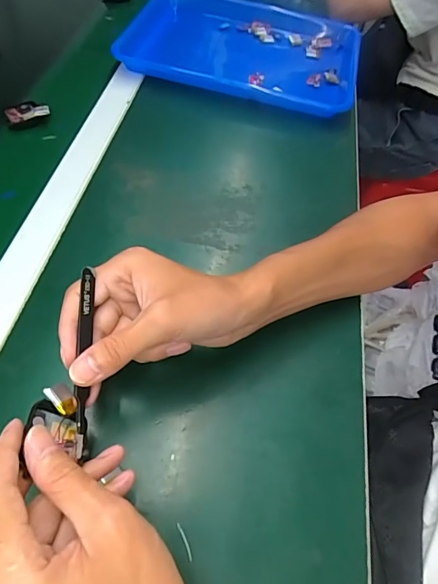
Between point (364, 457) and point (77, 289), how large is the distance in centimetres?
24.5

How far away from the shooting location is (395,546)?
0.362 metres

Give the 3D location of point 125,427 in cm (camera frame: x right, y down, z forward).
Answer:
(-7.0, 10.0, 31.1)

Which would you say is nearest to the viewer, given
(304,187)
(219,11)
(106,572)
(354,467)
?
(106,572)

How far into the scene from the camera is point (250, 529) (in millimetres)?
288

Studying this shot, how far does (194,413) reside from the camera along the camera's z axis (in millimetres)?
325

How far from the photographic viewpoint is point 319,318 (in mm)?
369

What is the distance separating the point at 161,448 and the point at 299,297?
0.510ft

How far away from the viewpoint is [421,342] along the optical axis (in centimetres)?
80.4

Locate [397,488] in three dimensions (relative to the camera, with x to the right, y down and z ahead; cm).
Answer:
(16.2, 17.9, 39.1)

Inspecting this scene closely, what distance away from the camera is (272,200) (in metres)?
0.470

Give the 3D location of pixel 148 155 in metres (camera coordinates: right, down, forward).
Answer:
(-0.083, -0.161, 0.486)

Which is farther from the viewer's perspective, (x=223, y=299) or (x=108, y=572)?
(x=223, y=299)

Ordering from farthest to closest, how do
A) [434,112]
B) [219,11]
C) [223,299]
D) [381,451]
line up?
[434,112] → [219,11] → [381,451] → [223,299]

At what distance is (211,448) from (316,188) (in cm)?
32.6

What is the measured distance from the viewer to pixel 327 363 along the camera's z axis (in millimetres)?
359

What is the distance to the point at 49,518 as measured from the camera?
223mm

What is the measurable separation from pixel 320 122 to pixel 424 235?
258 mm

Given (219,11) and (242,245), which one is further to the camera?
(219,11)

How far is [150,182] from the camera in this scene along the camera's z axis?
0.458 meters

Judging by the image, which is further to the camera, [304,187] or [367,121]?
[367,121]

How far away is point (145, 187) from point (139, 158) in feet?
0.165

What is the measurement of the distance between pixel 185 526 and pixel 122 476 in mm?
66
